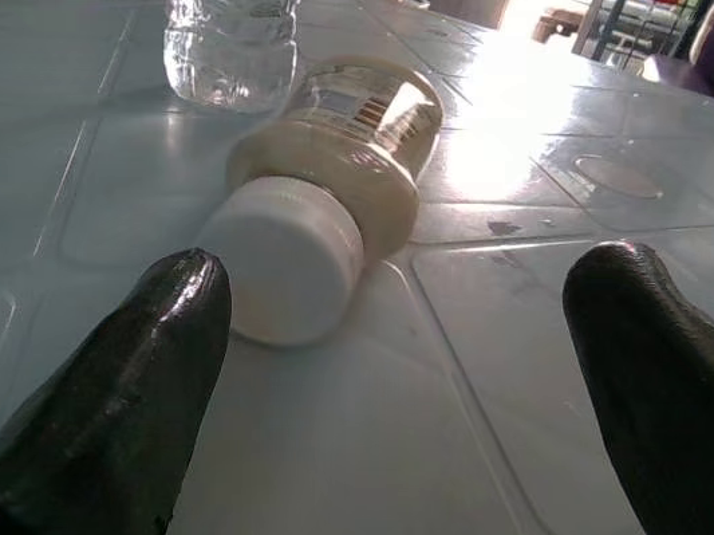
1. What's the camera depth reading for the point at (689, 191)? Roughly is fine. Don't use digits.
Thirty-one centimetres.
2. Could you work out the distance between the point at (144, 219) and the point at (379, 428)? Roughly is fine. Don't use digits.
Ten centimetres.
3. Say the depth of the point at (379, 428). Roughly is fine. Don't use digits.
Twelve centimetres.
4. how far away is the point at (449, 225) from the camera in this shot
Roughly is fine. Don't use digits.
Twenty-one centimetres.
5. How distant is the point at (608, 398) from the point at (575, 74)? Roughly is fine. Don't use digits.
Fifty-one centimetres.
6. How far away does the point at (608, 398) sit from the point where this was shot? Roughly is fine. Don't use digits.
Eight centimetres.
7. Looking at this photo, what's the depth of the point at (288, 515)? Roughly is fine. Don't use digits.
Ten centimetres.
